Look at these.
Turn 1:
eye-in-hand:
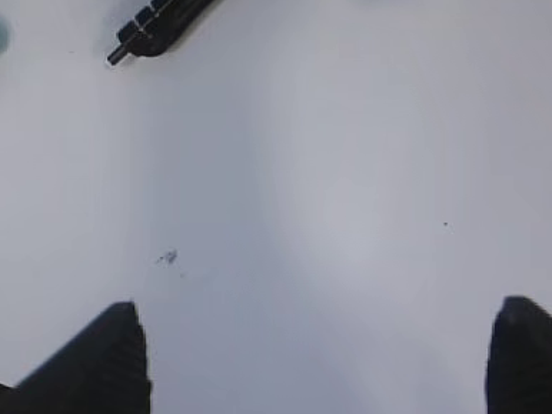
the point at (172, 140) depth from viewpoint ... 27.3 centimeters
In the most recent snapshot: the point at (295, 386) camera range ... 30.4 centimeters
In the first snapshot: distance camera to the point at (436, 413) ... 30.6 centimeters
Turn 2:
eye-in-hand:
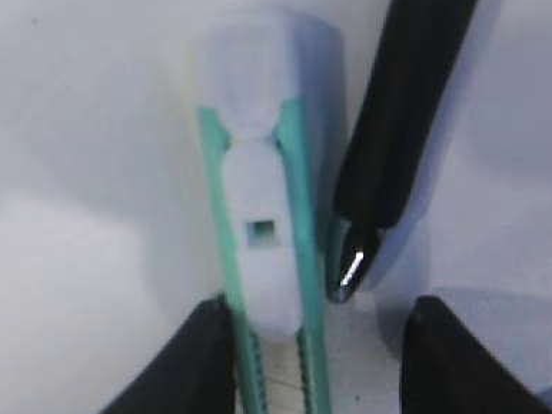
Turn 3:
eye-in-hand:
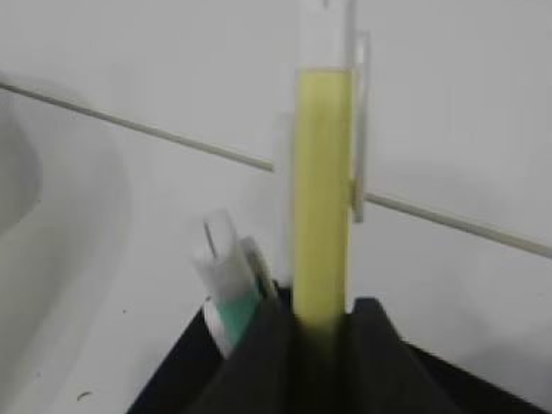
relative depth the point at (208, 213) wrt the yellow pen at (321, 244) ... 17.9 centimeters
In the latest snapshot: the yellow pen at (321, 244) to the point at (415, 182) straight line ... 17.7 centimeters
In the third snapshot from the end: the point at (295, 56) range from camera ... 26.2 centimeters
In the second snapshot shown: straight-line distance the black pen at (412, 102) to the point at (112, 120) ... 4.8 centimeters
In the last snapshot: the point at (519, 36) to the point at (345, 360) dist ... 24.9 centimeters
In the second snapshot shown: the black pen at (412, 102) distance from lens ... 10.1 centimeters
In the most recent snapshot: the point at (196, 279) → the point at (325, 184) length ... 17.0 centimeters
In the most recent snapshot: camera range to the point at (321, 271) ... 10.4 centimeters
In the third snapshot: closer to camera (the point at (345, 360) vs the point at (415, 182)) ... the point at (345, 360)
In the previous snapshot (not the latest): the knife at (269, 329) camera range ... 11.1 centimeters
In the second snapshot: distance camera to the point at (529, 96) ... 10.9 centimeters
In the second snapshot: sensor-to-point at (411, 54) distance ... 9.8 centimeters
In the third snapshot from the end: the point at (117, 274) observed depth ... 29.1 centimeters
